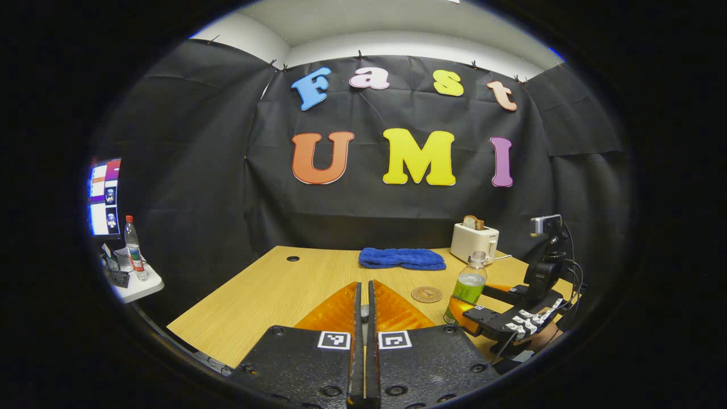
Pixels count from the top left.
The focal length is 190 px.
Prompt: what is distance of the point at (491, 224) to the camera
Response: 73.5 centimeters

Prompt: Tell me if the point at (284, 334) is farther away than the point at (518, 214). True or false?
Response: false

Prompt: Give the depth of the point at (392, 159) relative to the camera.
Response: 78.5 centimeters

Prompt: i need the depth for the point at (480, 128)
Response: 70.8 centimeters

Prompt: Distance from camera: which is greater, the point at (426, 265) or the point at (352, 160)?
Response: the point at (352, 160)

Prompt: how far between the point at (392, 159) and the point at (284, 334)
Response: 81.0 centimeters

